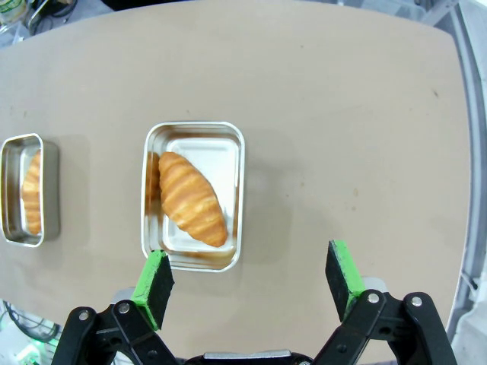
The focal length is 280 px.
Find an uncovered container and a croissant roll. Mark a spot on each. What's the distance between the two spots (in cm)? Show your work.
Uncovered container: pixel (211, 144), depth ~ 38.5 cm
Croissant roll: pixel (188, 197), depth ~ 34.8 cm
Offset in the image plane ~ 7.7 cm
Depth offset = 38.5 - 34.8 = 3.7 cm
Distance = sqrt(offset in the image plane**2 + depth offset**2) = sqrt(7.7**2 + 3.7**2) = 8.5 cm
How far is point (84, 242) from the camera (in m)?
0.40
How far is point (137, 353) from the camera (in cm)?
7.0
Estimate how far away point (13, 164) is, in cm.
38.1
